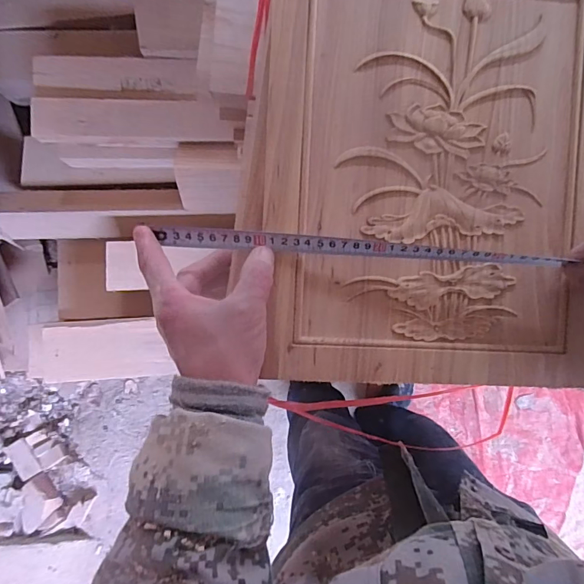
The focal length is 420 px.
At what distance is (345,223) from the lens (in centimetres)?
36.1

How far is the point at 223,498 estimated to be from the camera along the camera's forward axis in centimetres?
27.5

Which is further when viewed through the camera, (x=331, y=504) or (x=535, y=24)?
(x=331, y=504)

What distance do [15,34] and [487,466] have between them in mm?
1744

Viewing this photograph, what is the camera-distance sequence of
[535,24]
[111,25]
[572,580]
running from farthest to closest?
[111,25], [535,24], [572,580]

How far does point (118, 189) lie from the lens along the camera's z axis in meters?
1.070

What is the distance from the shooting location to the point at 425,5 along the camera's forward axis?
1.155ft

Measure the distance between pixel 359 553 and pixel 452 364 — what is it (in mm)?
263

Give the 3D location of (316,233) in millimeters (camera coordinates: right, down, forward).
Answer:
(23, -50, 361)

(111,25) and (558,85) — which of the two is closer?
(558,85)

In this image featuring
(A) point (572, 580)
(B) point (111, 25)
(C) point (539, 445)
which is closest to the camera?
(A) point (572, 580)

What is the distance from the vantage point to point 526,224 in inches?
14.14

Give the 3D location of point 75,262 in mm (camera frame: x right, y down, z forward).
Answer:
(-514, -70, 1068)

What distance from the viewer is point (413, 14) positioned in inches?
13.94

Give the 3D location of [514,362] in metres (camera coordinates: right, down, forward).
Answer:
(0.202, 0.063, 0.361)

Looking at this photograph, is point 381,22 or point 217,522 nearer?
point 217,522

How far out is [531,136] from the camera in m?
0.356

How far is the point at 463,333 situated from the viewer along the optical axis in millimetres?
361

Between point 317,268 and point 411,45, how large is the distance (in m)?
0.209

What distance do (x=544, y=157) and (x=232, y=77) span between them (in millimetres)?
321

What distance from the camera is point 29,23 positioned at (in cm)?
105.5

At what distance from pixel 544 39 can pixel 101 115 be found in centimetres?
86.5

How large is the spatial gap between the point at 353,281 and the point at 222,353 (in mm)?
129
